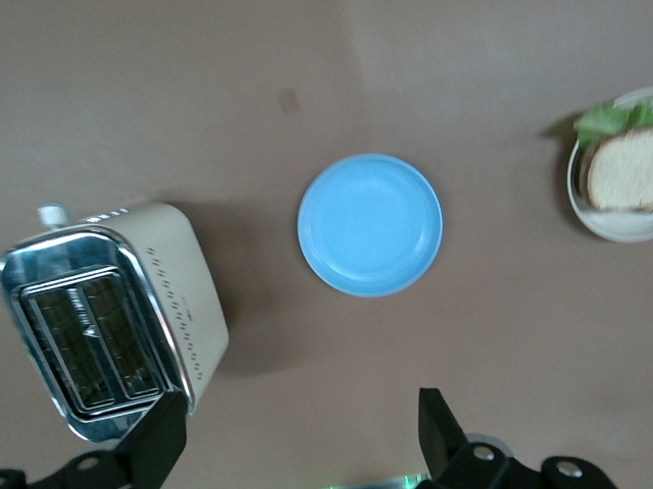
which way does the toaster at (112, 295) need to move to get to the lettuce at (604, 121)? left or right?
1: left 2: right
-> 2
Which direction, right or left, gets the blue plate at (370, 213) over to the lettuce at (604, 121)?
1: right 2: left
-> 1
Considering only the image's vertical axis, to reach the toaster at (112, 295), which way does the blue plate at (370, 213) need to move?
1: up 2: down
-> 2
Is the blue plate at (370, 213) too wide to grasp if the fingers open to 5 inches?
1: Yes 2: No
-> 1
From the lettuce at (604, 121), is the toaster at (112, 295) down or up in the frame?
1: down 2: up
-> 1
